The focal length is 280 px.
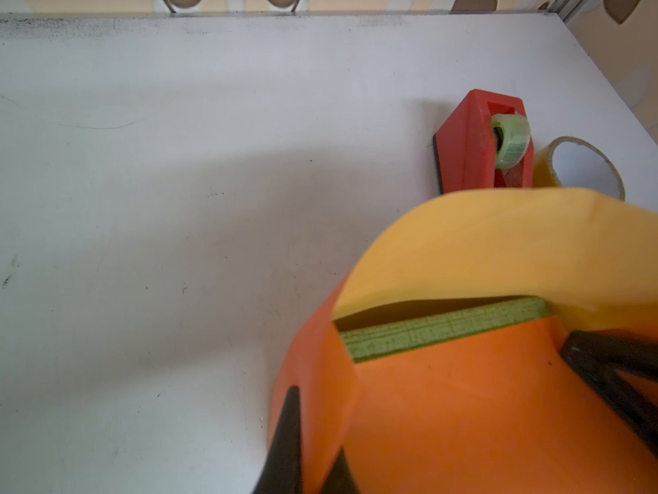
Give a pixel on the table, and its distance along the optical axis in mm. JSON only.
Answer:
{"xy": [128, 214], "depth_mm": 228}

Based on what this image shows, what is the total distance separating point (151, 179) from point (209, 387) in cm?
18.1

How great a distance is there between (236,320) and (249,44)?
0.31 meters

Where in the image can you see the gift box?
(443, 329)

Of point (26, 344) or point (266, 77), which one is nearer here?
point (26, 344)

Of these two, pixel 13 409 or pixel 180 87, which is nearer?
pixel 13 409

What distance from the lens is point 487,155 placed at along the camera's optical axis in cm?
26.2

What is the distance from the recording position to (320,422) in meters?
0.07

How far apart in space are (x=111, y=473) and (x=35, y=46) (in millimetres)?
385

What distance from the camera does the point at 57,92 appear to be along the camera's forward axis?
0.826 ft

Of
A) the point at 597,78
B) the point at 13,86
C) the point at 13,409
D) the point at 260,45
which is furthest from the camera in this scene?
the point at 597,78

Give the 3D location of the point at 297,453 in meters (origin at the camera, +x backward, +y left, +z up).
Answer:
(-0.065, 0.008, -0.046)

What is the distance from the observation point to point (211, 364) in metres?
0.21

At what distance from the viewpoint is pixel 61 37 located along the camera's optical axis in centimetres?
27.4

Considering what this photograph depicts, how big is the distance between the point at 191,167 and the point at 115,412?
7.77 inches

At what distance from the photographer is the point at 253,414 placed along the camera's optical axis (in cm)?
20.3

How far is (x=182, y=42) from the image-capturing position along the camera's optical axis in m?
0.31

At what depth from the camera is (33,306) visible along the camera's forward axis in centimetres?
18.9

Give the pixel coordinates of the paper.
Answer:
(469,419)

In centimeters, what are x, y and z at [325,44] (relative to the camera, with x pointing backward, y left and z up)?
(-36.4, 0.6, 25.0)
